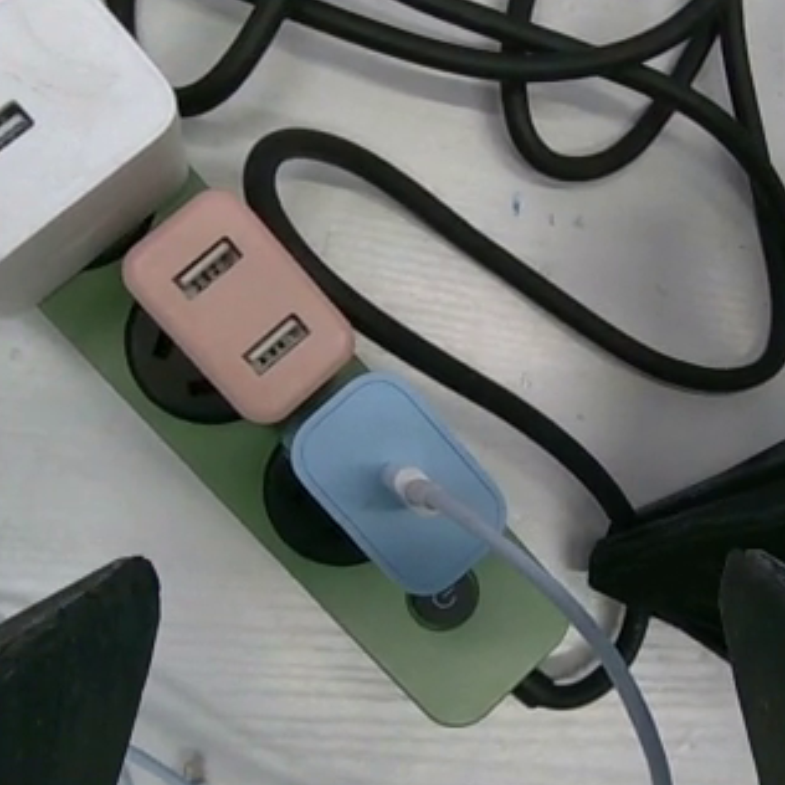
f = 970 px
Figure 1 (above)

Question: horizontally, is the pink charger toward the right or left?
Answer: left

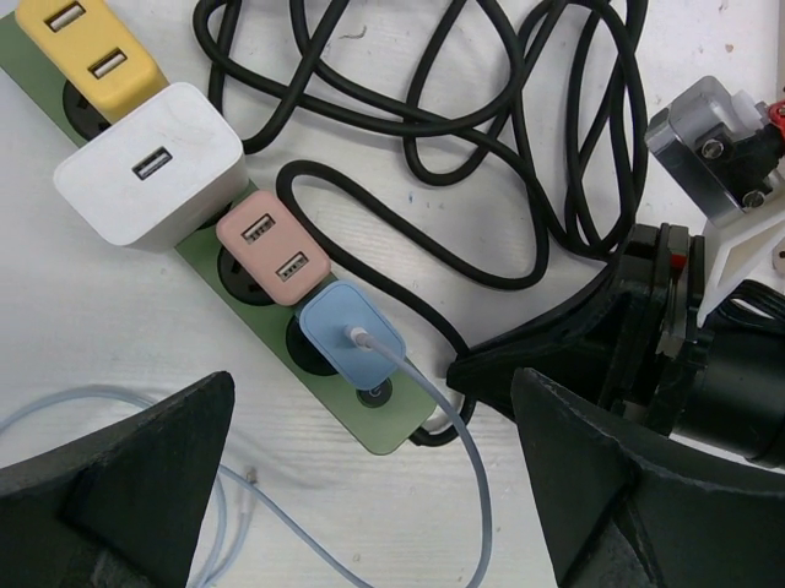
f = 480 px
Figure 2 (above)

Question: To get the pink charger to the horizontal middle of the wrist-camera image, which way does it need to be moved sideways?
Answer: right

